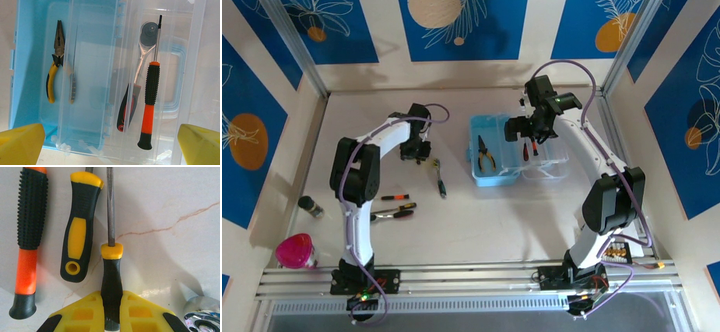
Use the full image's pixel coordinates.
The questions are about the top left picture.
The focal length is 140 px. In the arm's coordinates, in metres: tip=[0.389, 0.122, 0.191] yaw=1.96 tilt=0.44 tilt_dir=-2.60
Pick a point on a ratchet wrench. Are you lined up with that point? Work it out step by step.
Ratchet wrench: pixel (137, 73)
Spot straight below the gripper: (115, 104)
Gap right in the image ≈ 0.029 m
Gap up in the image ≈ 0.041 m
Image right, in the arm's axes = (cos(yaw), sin(yaw)) = (cos(1.96), sin(1.96)) = (-0.379, 0.925)
Image up, in the arm's axes = (-sin(yaw), cos(yaw)) = (-0.925, -0.379)
Move = gap right × image right + gap up × image up = 0.029 × (-0.379, 0.925) + 0.041 × (-0.925, -0.379) = (-0.049, 0.011) m
Target = tip + move = (0.389, 0.122) + (-0.049, 0.011) = (0.340, 0.133) m
Length of the move = √((-0.049)² + 0.011²) = 0.050 m
Lined up (within 0.02 m)? 0.050 ≥ 0.02, so no
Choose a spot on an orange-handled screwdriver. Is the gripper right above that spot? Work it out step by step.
Orange-handled screwdriver: pixel (151, 82)
Spot straight below the gripper: (115, 104)
Gap right in the image ≈ 0.040 m
Gap up in the image ≈ 0.031 m
Image right, in the arm's axes = (cos(yaw), sin(yaw)) = (cos(1.96), sin(1.96)) = (-0.379, 0.925)
Image up, in the arm's axes = (-sin(yaw), cos(yaw)) = (-0.925, -0.379)
Move = gap right × image right + gap up × image up = 0.040 × (-0.379, 0.925) + 0.031 × (-0.925, -0.379) = (-0.044, 0.025) m
Target = tip + move = (0.389, 0.122) + (-0.044, 0.025) = (0.345, 0.147) m
Length of the move = √((-0.044)² + 0.025²) = 0.051 m
Lined up (within 0.02 m)? 0.051 ≥ 0.02, so no
